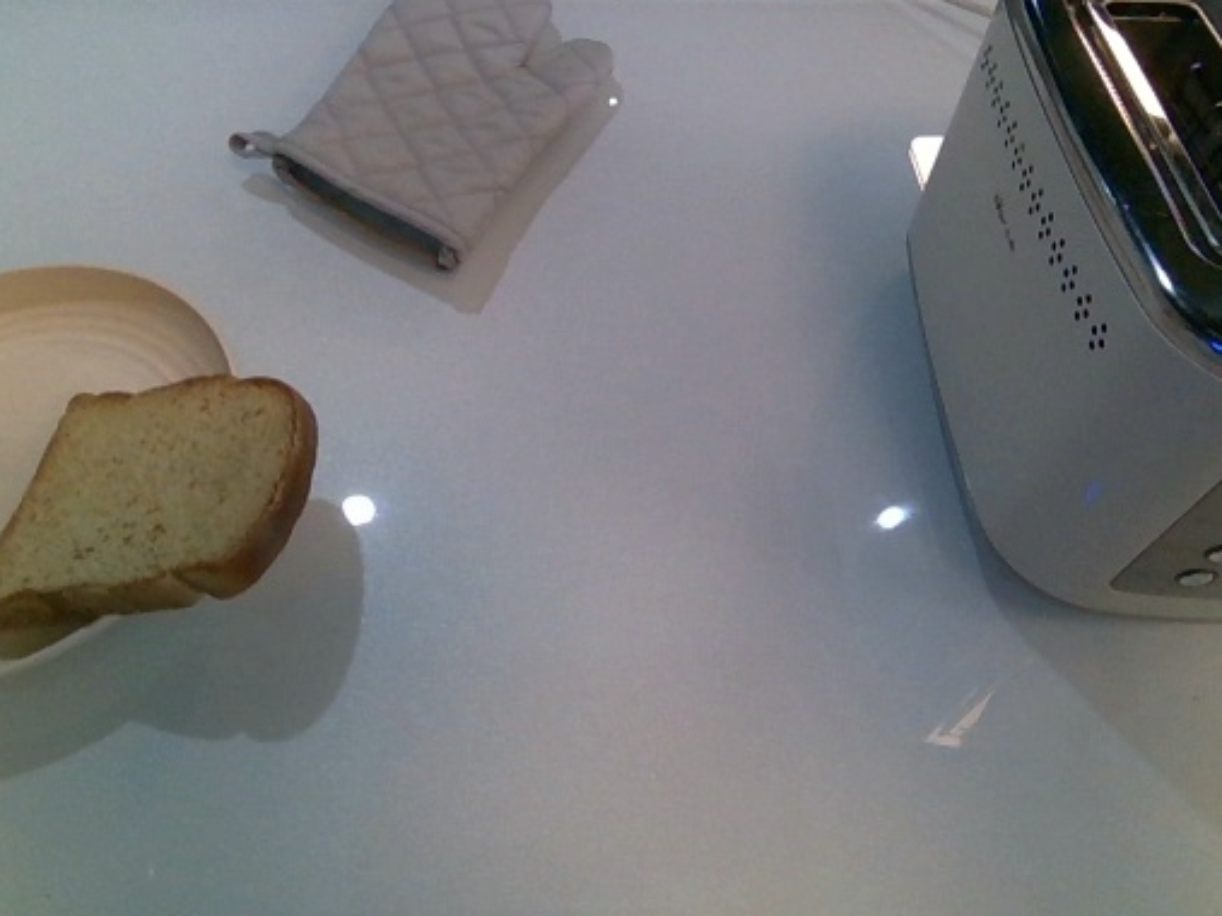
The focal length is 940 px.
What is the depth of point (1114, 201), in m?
0.329
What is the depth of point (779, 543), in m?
0.461
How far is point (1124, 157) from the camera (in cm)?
32.8
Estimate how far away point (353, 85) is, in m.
0.615
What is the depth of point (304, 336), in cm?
52.5
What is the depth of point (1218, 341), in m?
0.290
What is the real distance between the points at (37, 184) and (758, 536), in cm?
47.0
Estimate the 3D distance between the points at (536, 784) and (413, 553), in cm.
11.8
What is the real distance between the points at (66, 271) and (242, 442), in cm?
20.3
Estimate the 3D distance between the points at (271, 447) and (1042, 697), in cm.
36.0
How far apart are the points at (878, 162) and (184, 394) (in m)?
0.442
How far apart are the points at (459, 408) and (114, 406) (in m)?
0.166
